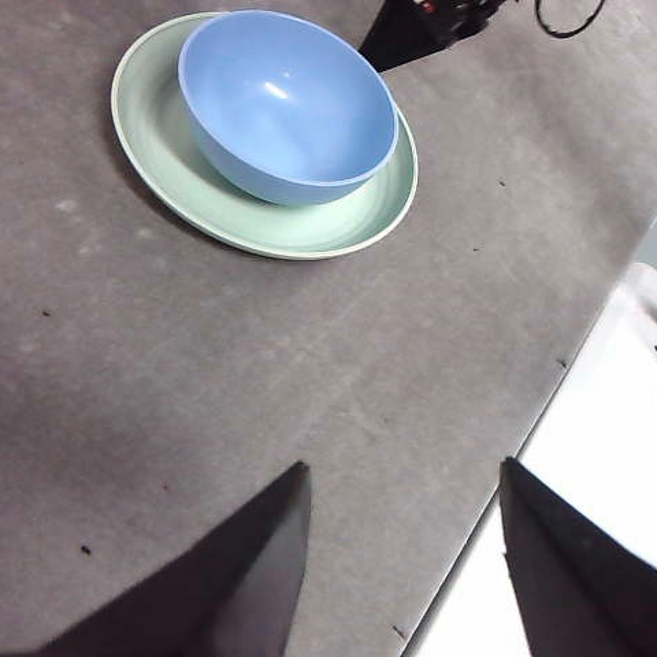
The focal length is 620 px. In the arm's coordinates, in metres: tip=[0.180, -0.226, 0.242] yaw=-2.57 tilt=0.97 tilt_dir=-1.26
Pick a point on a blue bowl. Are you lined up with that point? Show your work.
Blue bowl: pixel (292, 112)
Spot straight below the gripper: (249, 624)
Offset right in the image ≈ -0.015 m, ignoring height (the point only appears right of the landing spot because of the viewpoint)
Offset up in the image ≈ 0.327 m
Image right, in the arm's axes = (cos(yaw), sin(yaw)) = (cos(-2.57), sin(-2.57)) = (-0.841, -0.541)
Image up, in the arm's axes = (-sin(yaw), cos(yaw)) = (0.541, -0.841)
Move = offset right * image right + offset up * image up = -0.015 * (-0.841, -0.541) + 0.327 * (0.541, -0.841) = (0.190, -0.267) m
Goal = tip + move = (0.180, -0.226) + (0.190, -0.267) = (0.370, -0.493) m
Length of the move = sqrt(0.190^2 + (-0.267)^2) = 0.328 m
Lined up (within 0.02 m)? 0.328 >= 0.02, so no
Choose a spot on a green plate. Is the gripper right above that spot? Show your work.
Green plate: pixel (148, 112)
Spot straight below the gripper: (249, 624)
Offset right in the image ≈ -0.103 m
Offset up in the image ≈ 0.284 m
Image right, in the arm's axes = (cos(yaw), sin(yaw)) = (cos(-2.57), sin(-2.57)) = (-0.841, -0.541)
Image up, in the arm's axes = (-sin(yaw), cos(yaw)) = (0.541, -0.841)
Move = offset right * image right + offset up * image up = -0.103 * (-0.841, -0.541) + 0.284 * (0.541, -0.841) = (0.240, -0.183) m
Goal = tip + move = (0.180, -0.226) + (0.240, -0.183) = (0.420, -0.409) m
Length of the move = sqrt(0.240^2 + (-0.183)^2) = 0.302 m
Lined up (within 0.02 m)? 0.302 >= 0.02, so no
